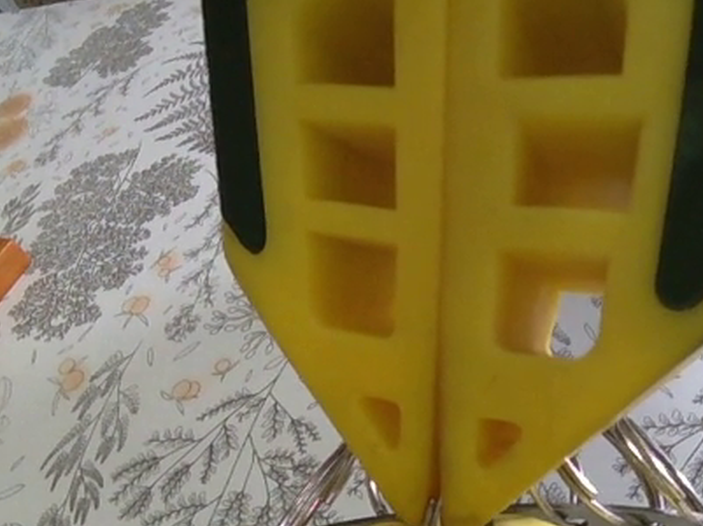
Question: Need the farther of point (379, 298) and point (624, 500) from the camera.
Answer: point (624, 500)

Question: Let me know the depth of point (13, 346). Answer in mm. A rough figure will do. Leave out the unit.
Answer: 367

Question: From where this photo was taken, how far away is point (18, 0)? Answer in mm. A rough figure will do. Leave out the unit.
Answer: 769

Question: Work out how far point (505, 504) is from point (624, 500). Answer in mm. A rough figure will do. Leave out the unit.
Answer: 180

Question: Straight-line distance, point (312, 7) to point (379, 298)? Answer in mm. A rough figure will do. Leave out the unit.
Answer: 29

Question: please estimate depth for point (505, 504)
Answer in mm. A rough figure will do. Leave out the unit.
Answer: 67

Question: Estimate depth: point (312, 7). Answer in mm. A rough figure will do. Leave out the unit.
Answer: 65

